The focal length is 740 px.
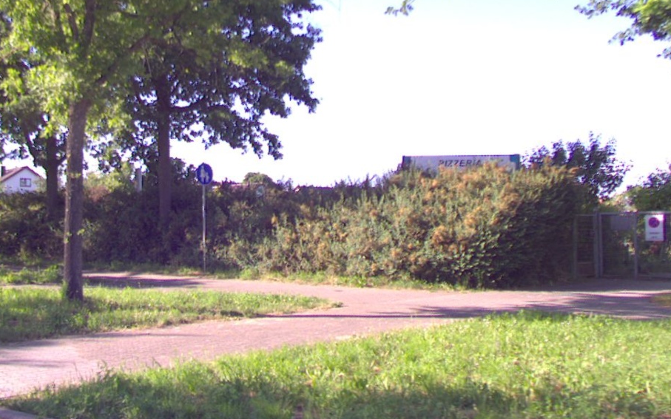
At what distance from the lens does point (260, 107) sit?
2381 centimetres

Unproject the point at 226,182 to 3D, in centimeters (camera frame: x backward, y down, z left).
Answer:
(-2250, -80, 336)

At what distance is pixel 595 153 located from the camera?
67.3 feet

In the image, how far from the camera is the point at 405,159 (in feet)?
65.2

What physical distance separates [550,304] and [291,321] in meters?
5.14

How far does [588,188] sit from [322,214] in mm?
6333

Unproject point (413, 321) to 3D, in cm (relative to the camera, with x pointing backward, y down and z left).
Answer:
(-1149, 164, -115)

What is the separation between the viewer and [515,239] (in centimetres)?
1666

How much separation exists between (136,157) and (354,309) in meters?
16.4

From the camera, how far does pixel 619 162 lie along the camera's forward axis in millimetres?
20782

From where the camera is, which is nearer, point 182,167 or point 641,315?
point 641,315

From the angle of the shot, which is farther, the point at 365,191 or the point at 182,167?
the point at 182,167

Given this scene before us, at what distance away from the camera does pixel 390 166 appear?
63.2ft

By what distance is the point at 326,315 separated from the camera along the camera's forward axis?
12.2 m

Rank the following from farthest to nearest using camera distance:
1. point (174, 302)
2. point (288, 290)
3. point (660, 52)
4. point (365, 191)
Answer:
1. point (365, 191)
2. point (288, 290)
3. point (660, 52)
4. point (174, 302)

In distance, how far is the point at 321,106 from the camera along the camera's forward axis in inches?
915

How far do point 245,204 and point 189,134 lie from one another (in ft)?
14.7

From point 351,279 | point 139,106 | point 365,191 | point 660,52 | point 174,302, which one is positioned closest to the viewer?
point 174,302

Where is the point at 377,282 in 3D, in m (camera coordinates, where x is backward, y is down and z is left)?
(-16.74, 1.58, -0.89)

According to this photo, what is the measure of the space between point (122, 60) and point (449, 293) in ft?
26.2

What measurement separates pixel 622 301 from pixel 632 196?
1330cm

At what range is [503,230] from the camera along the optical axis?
53.9 ft

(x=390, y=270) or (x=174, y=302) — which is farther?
(x=390, y=270)
